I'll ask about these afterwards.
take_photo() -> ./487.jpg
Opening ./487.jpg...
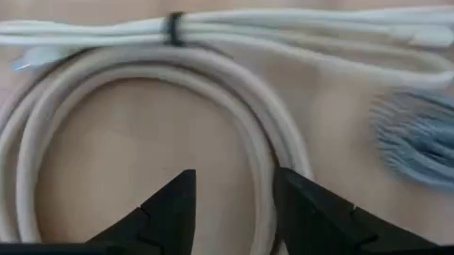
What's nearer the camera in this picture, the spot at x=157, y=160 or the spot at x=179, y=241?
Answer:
spot at x=179, y=241
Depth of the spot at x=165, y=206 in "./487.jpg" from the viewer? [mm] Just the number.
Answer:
73
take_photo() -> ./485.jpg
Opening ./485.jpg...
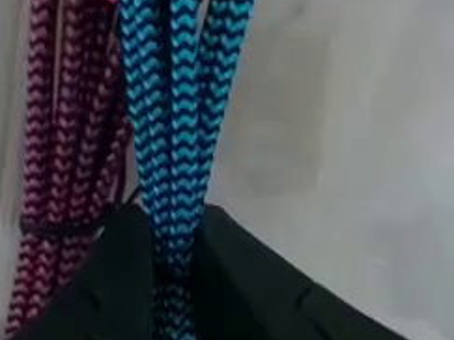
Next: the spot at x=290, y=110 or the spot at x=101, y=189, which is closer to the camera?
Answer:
spot at x=101, y=189
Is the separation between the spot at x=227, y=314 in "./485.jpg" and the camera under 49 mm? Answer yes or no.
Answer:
no
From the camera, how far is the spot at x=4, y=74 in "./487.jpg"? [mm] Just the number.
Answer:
139
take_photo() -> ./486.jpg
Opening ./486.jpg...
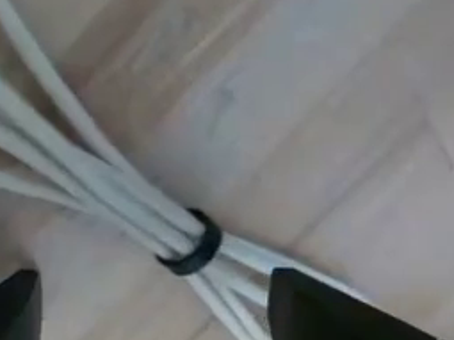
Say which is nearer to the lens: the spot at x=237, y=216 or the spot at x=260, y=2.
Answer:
spot at x=260, y=2
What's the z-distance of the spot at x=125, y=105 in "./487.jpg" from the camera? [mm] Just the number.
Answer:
132
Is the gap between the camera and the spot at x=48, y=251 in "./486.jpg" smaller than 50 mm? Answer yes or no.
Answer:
no
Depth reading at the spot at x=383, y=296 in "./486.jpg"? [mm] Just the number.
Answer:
171
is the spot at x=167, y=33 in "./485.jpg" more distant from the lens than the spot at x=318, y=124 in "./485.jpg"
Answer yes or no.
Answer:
no
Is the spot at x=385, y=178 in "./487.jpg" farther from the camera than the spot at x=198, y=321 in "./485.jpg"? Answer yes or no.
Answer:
yes
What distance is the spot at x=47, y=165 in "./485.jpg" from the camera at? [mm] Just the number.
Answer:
103
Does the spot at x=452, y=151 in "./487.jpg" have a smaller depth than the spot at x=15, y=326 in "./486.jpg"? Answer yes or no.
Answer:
no
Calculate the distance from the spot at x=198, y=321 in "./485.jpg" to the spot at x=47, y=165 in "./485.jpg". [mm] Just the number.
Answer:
37
